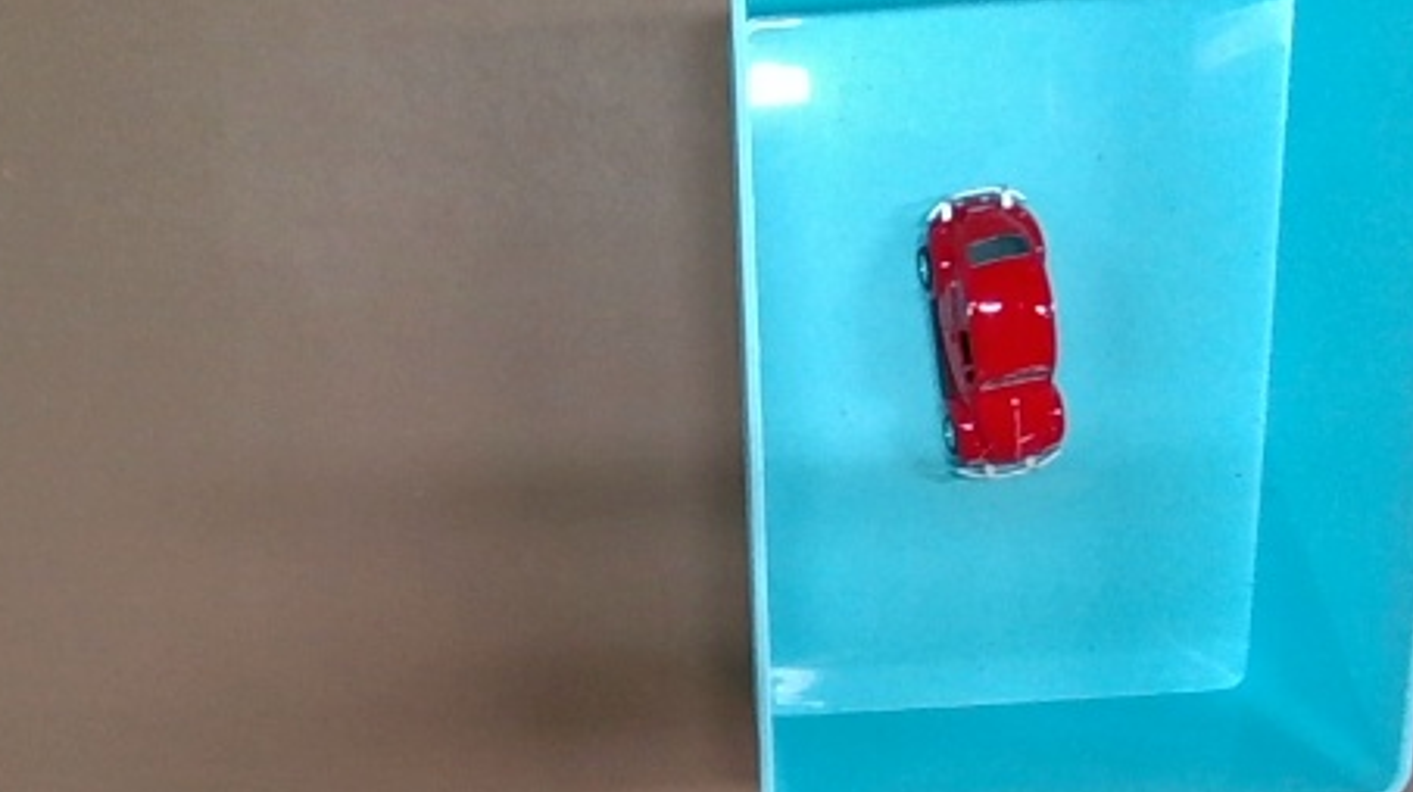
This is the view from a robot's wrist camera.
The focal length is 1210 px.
From this photo, how wide is the toy car located at (984, 279)? (in cm) 4.4 cm
Roughly how far is the blue box located at (1227, 76) from the toy car located at (984, 279) in the actual scene? (in cm) 13.3 cm
Looking at this photo, what's the depth of the toy car located at (984, 279)? (in cm) 46.9 cm
Let me know the depth of the blue box located at (1227, 76). (in cm) 47.9 cm
How long does the toy car located at (984, 279) measure from end to end? (in cm) 11.3 cm
